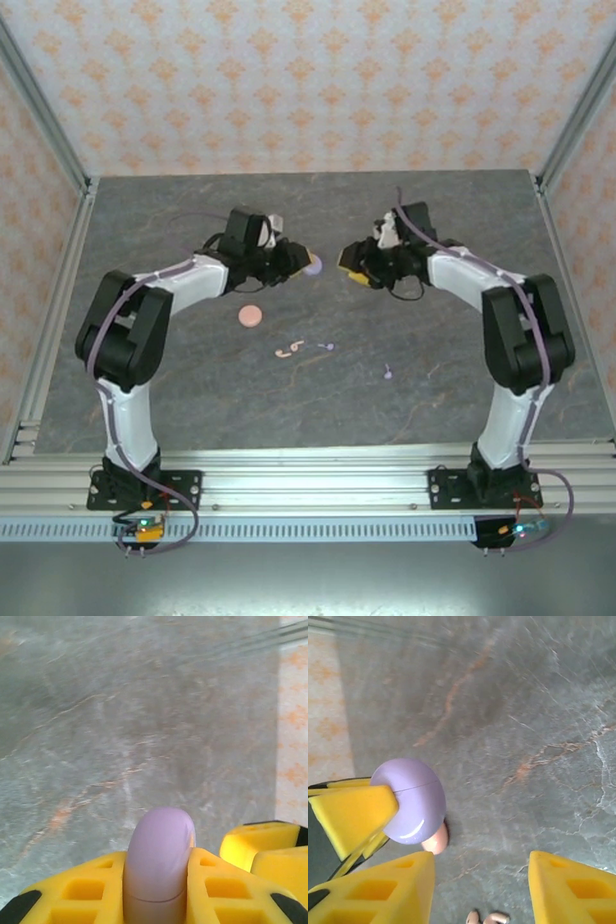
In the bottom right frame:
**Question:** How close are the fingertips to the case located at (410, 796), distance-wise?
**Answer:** About 56 millimeters.

